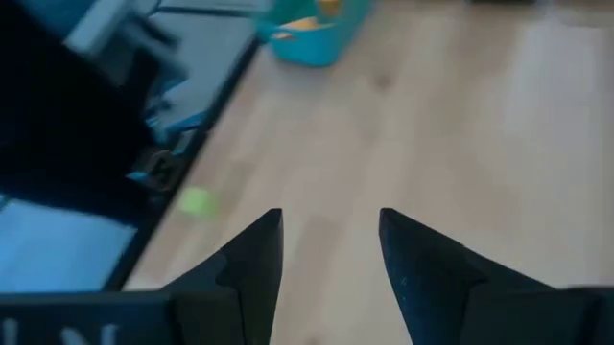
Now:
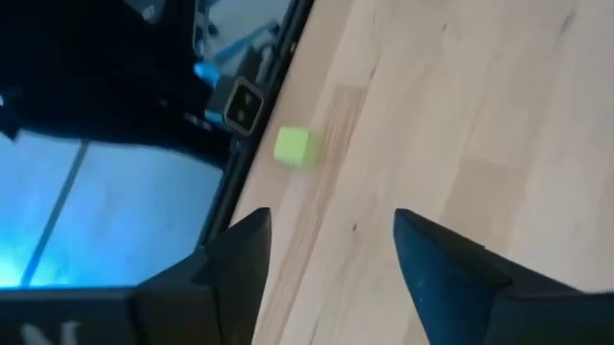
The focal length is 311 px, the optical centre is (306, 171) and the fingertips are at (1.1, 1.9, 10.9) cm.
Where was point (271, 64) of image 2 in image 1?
[188, 142]
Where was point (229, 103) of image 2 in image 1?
[153, 166]
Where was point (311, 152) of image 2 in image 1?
[210, 207]
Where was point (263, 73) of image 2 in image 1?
[180, 148]
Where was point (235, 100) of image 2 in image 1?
[157, 164]
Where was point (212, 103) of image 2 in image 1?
[134, 168]
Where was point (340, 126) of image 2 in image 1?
[233, 190]
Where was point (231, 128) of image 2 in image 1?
[151, 184]
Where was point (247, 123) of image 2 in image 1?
[165, 181]
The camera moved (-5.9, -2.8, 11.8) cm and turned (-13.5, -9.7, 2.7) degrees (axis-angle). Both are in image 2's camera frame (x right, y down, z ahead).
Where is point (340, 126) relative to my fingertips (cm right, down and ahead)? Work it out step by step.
In image 1: (233, 190)
Lens distortion: small
Corrected for the turn = (233, 190) rotated by (13.5, 9.7, -2.7) degrees = (286, 119)
Parallax in x = 286 - 340 = -54 px
Pixels from centre = 286 - 306 = -20 px
Depth = (focal length * move right - pixels from centre * move ahead) / parallax = (311 * (-5.9) - (-20) * 11.8) / (-54) = (-1834.9 - (-236)) / (-54) = -1598.9 / (-54) = 29.6 cm
Right of the camera = (x - centre x) * depth / focal length = (340 - 306) * 29.6 / 311 = 3.2 cm
Down from the camera = (y - centre y) * depth / focal length = (126 - 171) * 29.6 / 311 = -4.3 cm
From the fingertips = (right, down, depth) - fingertips = (3.2, -4.3, 29.6) - (1.1, 1.9, 10.9) = (2.1, -6.2, 18.7) cm
Is that point where the fingertips would close? no
